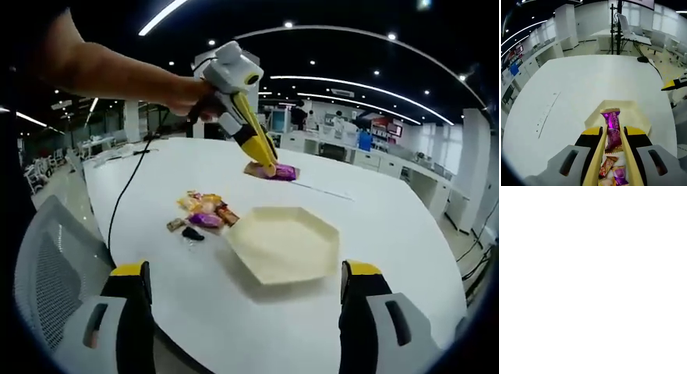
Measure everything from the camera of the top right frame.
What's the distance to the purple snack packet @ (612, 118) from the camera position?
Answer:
5.3 in, roughly.
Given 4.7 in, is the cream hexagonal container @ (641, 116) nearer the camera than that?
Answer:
no
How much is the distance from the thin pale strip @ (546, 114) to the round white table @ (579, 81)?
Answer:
I get 10.3 in.
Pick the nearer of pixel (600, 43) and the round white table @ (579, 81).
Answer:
The round white table @ (579, 81), by the look of it.
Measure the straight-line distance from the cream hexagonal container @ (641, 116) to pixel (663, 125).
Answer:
4.3 in
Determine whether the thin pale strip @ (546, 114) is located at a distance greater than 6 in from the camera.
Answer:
yes
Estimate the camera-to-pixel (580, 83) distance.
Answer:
Estimated at 17.8 in.
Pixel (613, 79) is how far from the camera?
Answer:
Looks like 16.7 in.
